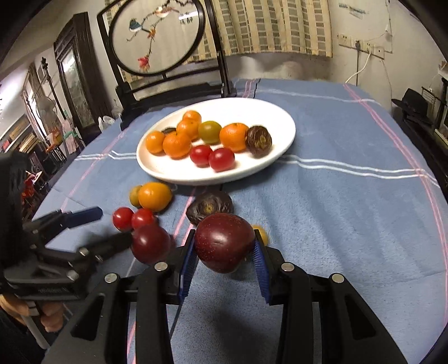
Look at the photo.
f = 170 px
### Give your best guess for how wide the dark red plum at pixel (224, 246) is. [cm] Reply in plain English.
3.4 centimeters, roughly.

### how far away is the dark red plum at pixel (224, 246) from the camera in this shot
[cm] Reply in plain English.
Around 9.3 centimeters.

